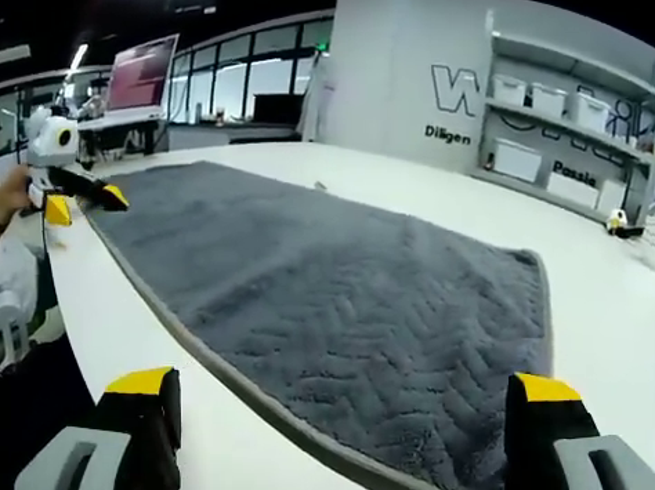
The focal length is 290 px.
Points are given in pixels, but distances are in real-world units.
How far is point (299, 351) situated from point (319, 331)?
0.068 ft

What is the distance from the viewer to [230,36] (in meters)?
4.046

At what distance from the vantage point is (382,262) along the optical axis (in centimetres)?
26.1

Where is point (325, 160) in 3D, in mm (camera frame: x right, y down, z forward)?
(-7, -248, 841)

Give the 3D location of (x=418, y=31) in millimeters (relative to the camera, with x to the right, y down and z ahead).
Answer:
(878, -2133, 2245)

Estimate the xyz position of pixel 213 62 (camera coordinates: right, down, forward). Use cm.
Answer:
(-224.8, -352.4, 458.7)

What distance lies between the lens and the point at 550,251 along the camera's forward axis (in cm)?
36.9

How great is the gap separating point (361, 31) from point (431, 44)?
74.2 centimetres

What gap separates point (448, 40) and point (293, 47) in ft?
8.074

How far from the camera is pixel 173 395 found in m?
0.085

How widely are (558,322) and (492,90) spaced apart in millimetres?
2649

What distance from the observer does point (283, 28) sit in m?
3.596

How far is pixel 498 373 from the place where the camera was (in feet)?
0.453

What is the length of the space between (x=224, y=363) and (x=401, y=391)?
91mm

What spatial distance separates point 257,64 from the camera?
409.3 cm

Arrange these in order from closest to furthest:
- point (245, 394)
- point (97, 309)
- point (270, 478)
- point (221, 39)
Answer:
point (270, 478) < point (245, 394) < point (97, 309) < point (221, 39)

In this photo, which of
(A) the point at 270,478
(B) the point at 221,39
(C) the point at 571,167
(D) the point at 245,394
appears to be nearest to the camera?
(A) the point at 270,478

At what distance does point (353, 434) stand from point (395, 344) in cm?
6.8

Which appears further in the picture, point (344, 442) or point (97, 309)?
point (97, 309)

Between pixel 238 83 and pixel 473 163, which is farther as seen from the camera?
pixel 238 83

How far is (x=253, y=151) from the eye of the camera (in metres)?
0.920

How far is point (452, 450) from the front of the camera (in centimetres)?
9.6

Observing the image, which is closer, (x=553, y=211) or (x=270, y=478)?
(x=270, y=478)
